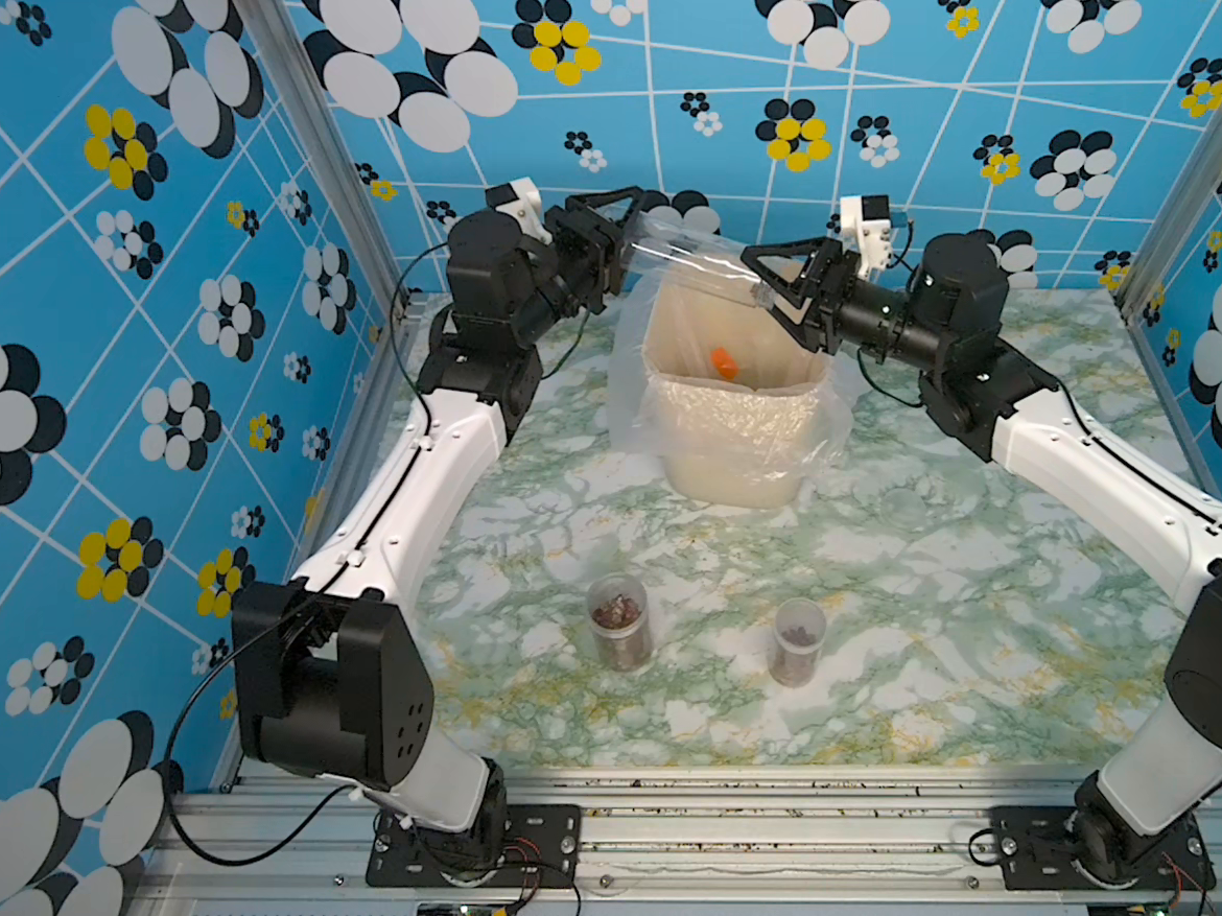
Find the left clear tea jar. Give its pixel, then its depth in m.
(618, 602), 0.843 m
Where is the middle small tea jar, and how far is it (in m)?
(798, 641), 0.770 m
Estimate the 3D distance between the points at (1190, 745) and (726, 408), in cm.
45.7
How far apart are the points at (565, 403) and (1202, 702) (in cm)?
82.4
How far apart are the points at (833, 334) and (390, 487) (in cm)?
38.6
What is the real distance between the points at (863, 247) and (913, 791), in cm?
56.8
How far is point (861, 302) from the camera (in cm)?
67.2
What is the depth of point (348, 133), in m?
1.038
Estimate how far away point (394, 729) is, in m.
0.452
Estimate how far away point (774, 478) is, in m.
0.795
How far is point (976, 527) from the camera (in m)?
0.975
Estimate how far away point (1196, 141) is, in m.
1.045
